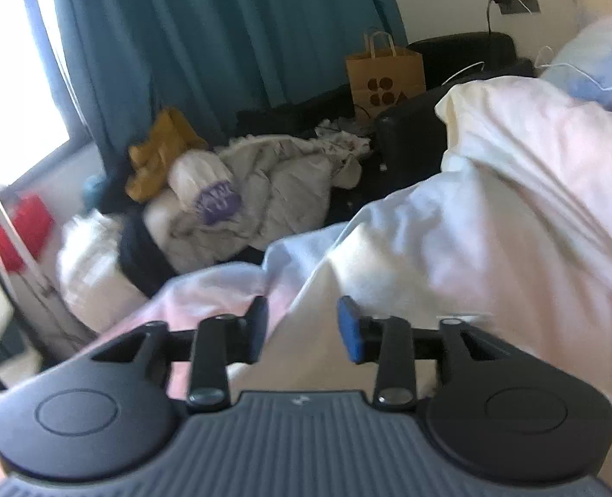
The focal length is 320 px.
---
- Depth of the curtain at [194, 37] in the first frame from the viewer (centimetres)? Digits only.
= 97.1
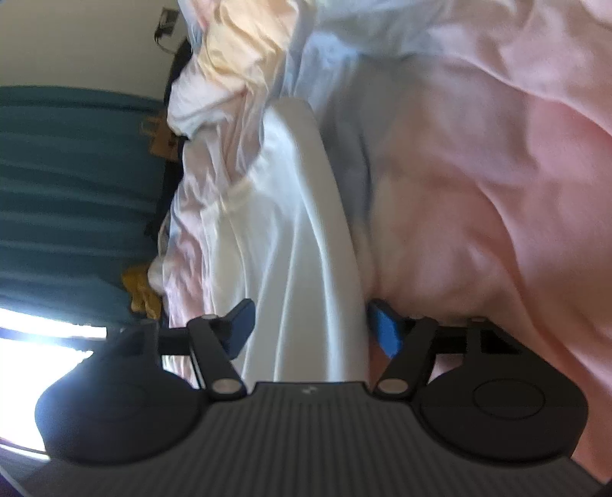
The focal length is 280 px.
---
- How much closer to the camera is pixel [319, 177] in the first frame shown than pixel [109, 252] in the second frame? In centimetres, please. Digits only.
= 44.9
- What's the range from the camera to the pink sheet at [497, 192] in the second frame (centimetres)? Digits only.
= 10.7
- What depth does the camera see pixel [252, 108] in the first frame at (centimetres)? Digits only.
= 118.1
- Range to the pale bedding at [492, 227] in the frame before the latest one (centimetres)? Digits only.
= 21.6
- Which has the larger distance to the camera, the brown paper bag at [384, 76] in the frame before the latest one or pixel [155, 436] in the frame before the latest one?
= brown paper bag at [384, 76] in the frame before the latest one
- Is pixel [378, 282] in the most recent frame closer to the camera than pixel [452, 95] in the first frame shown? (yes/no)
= Yes
